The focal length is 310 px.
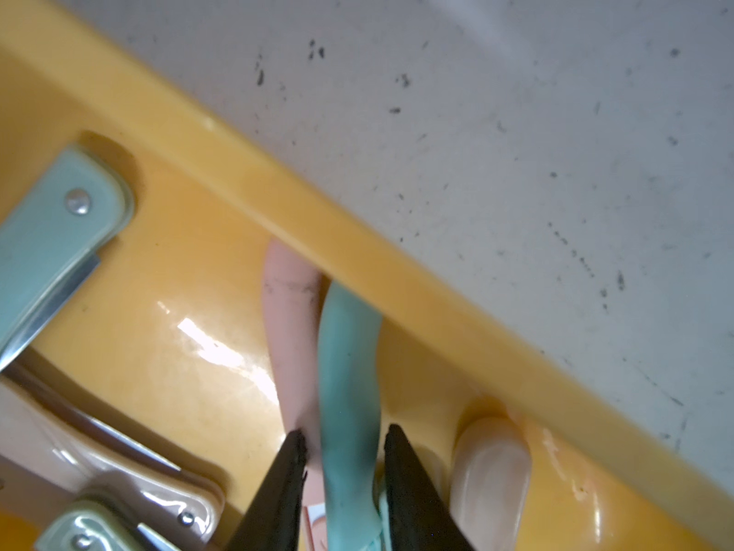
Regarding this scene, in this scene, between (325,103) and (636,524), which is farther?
(636,524)

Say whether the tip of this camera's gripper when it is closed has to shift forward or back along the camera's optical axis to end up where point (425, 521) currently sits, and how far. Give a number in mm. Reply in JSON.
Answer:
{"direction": "back", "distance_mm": 32}

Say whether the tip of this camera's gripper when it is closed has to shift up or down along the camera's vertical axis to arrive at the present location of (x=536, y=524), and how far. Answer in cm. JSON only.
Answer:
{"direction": "down", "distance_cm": 3.5}

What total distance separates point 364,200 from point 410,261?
2.2 cm

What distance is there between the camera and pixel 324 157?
8.9 centimetres

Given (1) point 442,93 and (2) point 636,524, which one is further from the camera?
(2) point 636,524

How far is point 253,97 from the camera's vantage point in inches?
3.33

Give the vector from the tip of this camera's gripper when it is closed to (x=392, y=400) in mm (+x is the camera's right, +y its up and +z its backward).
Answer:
(16, 11, -9)

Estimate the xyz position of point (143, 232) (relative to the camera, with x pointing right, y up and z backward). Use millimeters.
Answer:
(-67, 12, -87)

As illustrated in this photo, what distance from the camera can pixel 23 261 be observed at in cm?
7.4

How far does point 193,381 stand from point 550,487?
0.129 meters

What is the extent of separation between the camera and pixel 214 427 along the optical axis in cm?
10.1

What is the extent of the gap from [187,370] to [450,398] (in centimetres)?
8.7

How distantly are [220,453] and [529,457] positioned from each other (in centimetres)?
10.0

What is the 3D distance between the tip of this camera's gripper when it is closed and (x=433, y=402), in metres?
0.033

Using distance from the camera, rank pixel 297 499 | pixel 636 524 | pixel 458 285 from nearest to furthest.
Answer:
pixel 297 499
pixel 458 285
pixel 636 524

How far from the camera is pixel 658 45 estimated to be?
8.9 centimetres

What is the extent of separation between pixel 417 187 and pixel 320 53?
0.044 meters

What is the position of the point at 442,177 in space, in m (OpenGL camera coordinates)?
(0.022, 0.027, -0.093)

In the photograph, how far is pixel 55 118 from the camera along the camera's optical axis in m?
0.079

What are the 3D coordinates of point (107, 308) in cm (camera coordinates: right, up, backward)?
(-8.1, -1.0, -9.0)

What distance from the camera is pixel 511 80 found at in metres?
0.088

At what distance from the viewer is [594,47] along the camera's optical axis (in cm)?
8.8

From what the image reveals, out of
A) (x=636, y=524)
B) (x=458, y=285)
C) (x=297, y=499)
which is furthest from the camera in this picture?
(x=636, y=524)

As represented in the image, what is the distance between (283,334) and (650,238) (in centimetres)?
11.3

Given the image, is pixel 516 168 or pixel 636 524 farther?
pixel 636 524

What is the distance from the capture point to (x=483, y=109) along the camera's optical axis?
0.089m
